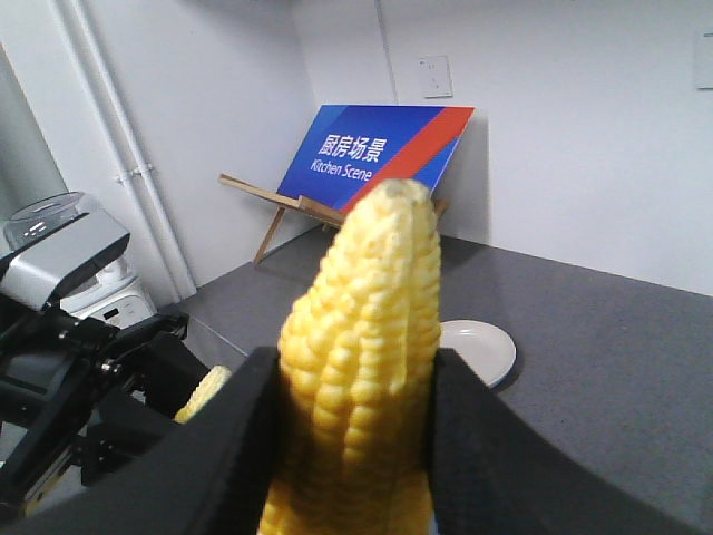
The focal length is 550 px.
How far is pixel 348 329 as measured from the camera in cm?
10.1

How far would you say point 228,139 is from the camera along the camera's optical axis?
1.438 m

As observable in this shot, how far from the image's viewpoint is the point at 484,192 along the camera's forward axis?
124.4cm

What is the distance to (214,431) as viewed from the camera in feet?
0.272

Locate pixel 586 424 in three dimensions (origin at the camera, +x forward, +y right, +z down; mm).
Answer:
(768, 323, 243)

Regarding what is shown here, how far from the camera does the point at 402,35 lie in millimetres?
1222

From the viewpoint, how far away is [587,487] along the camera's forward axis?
0.070 m

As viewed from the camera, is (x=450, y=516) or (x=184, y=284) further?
(x=184, y=284)

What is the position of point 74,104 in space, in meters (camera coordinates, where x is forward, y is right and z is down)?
(1.195, -0.601, -0.313)

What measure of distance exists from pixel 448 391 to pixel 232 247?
1.454m

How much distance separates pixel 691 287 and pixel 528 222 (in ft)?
1.076

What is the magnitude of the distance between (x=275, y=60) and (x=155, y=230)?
549 millimetres

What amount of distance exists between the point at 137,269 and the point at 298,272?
15.26 inches

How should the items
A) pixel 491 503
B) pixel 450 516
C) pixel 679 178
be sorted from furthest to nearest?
pixel 679 178
pixel 450 516
pixel 491 503

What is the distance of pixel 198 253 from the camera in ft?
4.756

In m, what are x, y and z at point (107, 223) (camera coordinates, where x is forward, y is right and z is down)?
(0.301, -0.134, -0.014)

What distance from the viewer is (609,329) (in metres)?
0.940

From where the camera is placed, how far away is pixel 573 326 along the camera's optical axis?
971 millimetres

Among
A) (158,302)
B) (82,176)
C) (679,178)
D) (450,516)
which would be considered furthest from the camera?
(158,302)

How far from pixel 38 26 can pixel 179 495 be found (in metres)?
1.310

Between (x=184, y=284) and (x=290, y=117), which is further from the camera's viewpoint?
(x=290, y=117)

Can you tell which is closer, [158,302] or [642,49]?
[642,49]

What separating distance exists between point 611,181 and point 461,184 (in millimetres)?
358
